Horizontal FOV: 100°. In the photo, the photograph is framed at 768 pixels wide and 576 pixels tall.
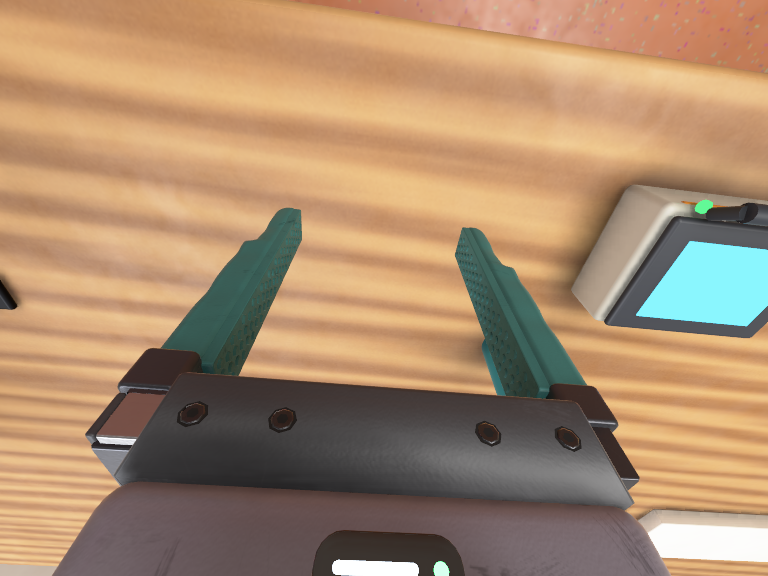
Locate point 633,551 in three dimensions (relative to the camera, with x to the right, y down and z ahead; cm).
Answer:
(3.5, 3.7, 4.5)

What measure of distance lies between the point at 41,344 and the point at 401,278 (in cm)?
46.3

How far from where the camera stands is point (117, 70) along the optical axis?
241 millimetres

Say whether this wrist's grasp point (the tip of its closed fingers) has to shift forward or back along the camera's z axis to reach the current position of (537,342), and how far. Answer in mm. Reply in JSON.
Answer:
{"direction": "back", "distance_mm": 71}

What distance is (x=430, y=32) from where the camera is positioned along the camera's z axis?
229mm

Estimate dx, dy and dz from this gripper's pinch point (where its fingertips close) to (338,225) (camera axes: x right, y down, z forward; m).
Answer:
(-0.043, -0.033, 0.147)

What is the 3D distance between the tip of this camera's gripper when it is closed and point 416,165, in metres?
0.142

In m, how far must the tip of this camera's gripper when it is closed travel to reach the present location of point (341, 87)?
0.153

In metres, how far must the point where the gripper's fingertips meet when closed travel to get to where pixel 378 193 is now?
0.141

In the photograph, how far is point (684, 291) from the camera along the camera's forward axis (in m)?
0.277

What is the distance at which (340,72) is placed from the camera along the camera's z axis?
0.241 m

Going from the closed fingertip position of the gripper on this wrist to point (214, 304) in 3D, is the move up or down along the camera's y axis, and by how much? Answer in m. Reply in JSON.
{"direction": "down", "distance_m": 0.033}

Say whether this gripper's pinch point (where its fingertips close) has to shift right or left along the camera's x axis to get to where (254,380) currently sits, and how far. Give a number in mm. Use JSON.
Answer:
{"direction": "left", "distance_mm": 24}

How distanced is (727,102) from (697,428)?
19.94 inches

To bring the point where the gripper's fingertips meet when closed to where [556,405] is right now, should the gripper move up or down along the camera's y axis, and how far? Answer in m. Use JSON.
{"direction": "down", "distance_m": 0.052}

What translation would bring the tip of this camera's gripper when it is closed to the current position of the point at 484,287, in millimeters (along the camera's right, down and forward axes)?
(40, 28, -42)

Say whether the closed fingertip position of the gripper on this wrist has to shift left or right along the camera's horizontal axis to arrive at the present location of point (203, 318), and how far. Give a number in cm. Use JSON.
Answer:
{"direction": "left", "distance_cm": 4.8}

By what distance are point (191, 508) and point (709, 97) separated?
39.2cm

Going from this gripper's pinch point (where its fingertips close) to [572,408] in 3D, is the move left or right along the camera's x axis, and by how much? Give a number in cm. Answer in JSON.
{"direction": "right", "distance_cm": 4.0}

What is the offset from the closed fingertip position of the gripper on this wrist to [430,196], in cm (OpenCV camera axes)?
(4.4, -5.6, 13.0)
